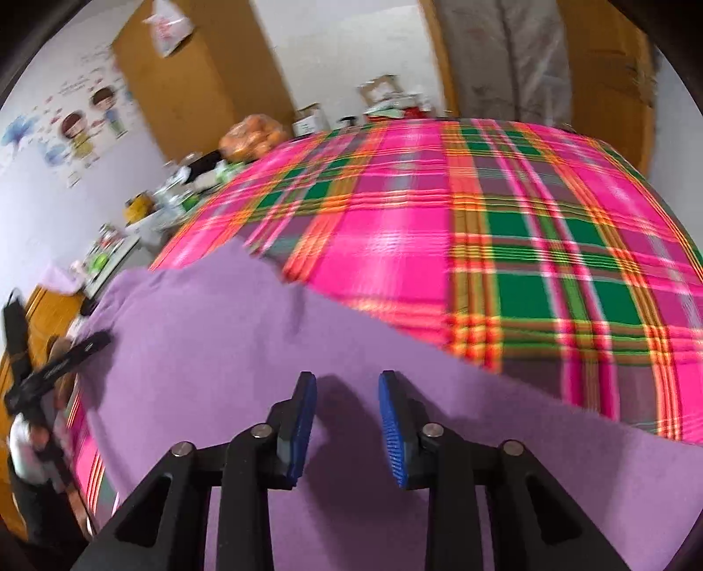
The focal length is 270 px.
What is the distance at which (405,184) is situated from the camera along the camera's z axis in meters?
0.243

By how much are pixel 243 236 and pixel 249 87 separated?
4.704 ft

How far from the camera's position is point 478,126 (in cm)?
33.4

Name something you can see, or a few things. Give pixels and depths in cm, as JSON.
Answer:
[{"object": "pink-and-green plaid sheet", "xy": [505, 228], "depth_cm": 17.0}]

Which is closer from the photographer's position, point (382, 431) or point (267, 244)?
point (382, 431)

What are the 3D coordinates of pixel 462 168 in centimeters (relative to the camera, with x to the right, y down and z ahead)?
(12.2, -15.0, 24.2)

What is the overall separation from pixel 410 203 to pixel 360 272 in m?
0.091

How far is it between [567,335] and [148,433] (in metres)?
0.264

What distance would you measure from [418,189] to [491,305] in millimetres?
146

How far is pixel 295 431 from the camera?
7.6 centimetres

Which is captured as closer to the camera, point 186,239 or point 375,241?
point 375,241

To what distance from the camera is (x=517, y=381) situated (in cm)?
10.5

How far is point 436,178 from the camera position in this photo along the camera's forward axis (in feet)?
0.776

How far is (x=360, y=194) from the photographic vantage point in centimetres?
25.1

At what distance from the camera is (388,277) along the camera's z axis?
0.170 m

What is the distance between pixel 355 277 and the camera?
0.178 metres

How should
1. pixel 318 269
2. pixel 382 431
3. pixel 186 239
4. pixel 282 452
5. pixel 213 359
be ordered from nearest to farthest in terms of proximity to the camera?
pixel 282 452
pixel 382 431
pixel 213 359
pixel 318 269
pixel 186 239

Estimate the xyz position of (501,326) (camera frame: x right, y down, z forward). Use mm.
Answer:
(81, 10, 126)
